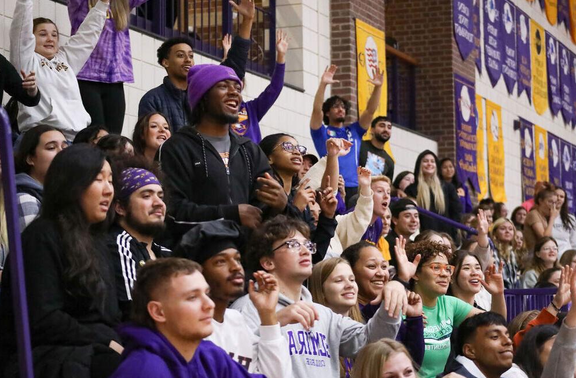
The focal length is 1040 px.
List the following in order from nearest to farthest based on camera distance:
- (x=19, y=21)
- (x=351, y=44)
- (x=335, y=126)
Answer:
(x=19, y=21), (x=335, y=126), (x=351, y=44)

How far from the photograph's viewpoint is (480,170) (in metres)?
16.5

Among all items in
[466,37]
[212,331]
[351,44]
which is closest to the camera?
[212,331]

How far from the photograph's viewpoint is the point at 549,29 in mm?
21220

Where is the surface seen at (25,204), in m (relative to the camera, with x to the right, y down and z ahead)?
(-1.18, 0.07, 4.69)

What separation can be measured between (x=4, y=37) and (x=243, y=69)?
71.5 inches

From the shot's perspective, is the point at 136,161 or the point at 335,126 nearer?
the point at 136,161

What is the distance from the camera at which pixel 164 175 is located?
4.93 meters

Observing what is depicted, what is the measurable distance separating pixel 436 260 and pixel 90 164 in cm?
286

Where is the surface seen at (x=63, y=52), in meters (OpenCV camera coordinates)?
(-1.54, -0.94, 7.19)

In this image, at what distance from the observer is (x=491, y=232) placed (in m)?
11.2

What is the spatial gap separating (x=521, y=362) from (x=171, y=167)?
2233mm

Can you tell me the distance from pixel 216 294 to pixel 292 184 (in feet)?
9.19

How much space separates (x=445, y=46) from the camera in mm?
15704

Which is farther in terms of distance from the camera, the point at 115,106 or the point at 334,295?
the point at 115,106

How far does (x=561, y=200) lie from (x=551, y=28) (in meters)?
10.1

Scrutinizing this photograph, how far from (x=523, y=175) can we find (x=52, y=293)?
16312 mm

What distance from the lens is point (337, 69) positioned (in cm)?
1256

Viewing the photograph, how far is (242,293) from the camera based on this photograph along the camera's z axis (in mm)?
4478

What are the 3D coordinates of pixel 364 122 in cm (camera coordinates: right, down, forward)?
(77, -67, 1047)

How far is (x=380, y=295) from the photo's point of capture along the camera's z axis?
5674mm

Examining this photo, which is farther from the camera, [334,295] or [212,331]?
[334,295]

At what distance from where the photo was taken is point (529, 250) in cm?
1124
